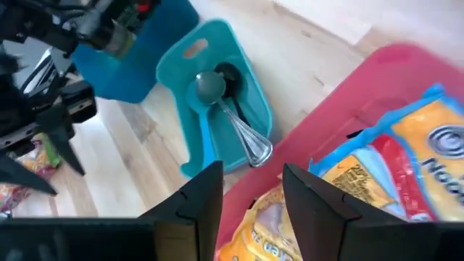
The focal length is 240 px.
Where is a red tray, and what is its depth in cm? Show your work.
Position in the image: (387, 83)
Endpoints: (233, 187), (444, 61)
Apparent span = sqrt((444 - 233)**2 + (187 - 61)**2) = 246 px
Physical span ~ 16.1 cm
Distance = focal length * physical span / apparent span = 240 * 16.1 / 246 = 15.7 cm
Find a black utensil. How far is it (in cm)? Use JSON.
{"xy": [226, 69], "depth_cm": 28.5}
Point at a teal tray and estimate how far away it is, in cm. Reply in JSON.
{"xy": [177, 69], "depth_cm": 28.6}
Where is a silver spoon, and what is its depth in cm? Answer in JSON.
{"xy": [257, 144], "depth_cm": 18.2}
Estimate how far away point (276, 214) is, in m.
0.189
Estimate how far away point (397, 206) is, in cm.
14.2
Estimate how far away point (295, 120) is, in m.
0.243
